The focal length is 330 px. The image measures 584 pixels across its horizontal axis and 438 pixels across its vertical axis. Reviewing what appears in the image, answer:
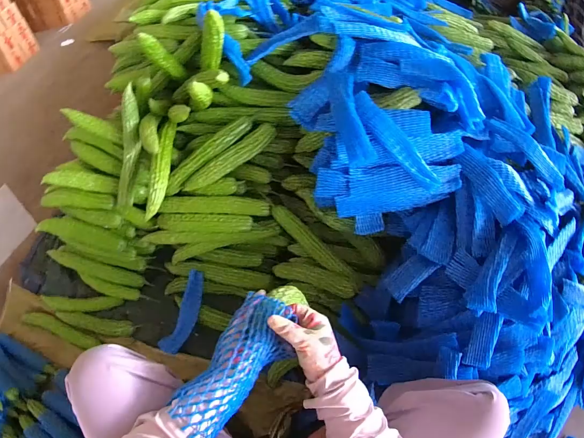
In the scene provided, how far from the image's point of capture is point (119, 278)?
791 millimetres

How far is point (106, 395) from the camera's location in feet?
1.109

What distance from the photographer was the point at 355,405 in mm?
367

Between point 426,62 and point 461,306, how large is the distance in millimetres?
481

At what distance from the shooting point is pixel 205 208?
761 millimetres

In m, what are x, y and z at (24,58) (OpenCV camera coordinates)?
(-1.856, -1.205, 1.598)

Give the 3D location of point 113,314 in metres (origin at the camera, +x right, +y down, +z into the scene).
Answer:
(-0.493, 0.281, 0.813)

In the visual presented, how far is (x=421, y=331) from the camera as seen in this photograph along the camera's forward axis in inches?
22.73

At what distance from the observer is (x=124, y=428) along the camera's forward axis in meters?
0.331

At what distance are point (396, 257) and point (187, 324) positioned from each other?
519 mm

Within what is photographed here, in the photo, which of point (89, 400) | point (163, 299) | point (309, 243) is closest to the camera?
point (89, 400)

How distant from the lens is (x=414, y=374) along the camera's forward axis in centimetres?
56.5

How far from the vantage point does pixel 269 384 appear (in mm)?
703

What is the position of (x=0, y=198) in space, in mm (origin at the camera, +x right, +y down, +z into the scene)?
(-1178, -78, 969)

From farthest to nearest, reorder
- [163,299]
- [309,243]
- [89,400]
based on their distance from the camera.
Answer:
[163,299], [309,243], [89,400]

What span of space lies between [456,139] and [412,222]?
194mm

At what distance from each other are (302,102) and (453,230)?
404 millimetres

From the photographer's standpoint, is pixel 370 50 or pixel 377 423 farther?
pixel 370 50

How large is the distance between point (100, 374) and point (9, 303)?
73.5 centimetres

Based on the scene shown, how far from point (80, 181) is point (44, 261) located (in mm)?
385

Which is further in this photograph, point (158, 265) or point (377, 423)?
point (158, 265)

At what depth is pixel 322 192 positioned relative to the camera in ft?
2.118

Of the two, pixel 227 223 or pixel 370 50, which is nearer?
pixel 370 50
